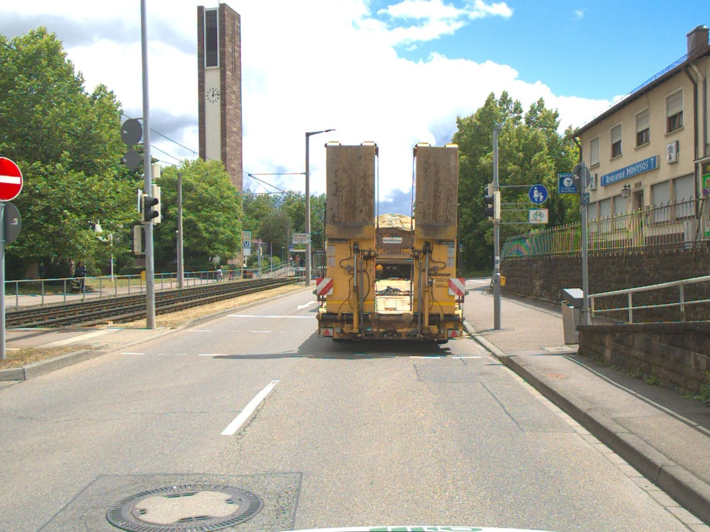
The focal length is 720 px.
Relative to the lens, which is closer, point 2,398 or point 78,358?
point 2,398

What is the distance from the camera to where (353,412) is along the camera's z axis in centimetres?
741

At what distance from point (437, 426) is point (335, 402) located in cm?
163

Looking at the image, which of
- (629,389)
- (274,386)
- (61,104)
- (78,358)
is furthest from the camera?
(61,104)

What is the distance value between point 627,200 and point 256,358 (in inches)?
944

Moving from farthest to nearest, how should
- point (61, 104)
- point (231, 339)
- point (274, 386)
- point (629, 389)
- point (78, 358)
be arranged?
point (61, 104)
point (231, 339)
point (78, 358)
point (274, 386)
point (629, 389)

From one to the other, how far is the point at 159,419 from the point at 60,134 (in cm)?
3335

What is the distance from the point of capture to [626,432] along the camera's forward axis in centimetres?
599

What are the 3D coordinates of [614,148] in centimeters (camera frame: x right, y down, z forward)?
(1210, -522, 3282)

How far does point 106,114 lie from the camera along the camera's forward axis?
125ft

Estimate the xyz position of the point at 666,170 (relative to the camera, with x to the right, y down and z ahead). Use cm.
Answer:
(1188, -349, 2676)

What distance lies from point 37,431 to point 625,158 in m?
29.1

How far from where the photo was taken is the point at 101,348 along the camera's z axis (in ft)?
42.2

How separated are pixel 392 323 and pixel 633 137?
2196 cm

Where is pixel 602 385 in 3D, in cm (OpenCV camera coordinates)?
(288, 133, 823)

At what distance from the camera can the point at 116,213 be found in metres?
39.9

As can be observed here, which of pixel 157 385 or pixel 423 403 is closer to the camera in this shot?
pixel 423 403

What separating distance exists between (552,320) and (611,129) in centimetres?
1884

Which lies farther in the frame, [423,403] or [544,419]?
[423,403]

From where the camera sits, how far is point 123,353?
1240 cm

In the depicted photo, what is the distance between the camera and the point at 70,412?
24.9ft

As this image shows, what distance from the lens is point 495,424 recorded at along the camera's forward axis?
690 centimetres

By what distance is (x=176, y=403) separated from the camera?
7.98 metres
